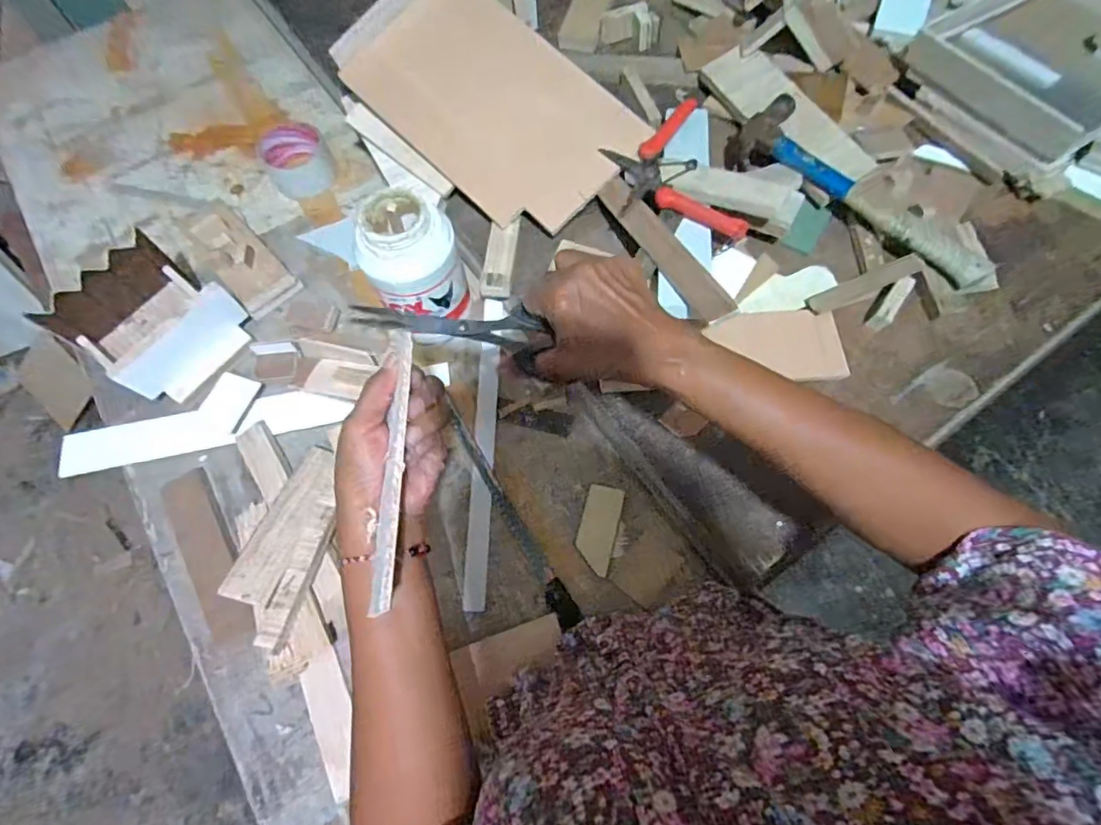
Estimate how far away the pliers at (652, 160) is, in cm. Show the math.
Edge pixels: (685, 99), (740, 240)
Actual span across the view ≈ 15.7 cm
Apparent span = √((740 - 685)² + (240 - 99)²) = 151 px
Focal length ≈ 530 px
Depth = focal length × actual span / apparent span = 530 × 15.7 / 151 = 55.1 cm
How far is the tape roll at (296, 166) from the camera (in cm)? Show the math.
Edge pixels: (278, 124), (316, 196)
Actual span across the view ≈ 10.6 cm
Apparent span = √((316 - 278)² + (196 - 124)²) = 81 px
Depth = focal length × actual span / apparent span = 530 × 10.6 / 81 = 69.4 cm
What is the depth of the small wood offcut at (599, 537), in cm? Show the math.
Edge pixels: (620, 489), (598, 576)
Actual span across the view ≈ 8.5 cm
Apparent span = √((620 - 598)² + (576 - 489)²) = 90 px
Depth = focal length × actual span / apparent span = 530 × 8.5 / 90 = 50.1 cm
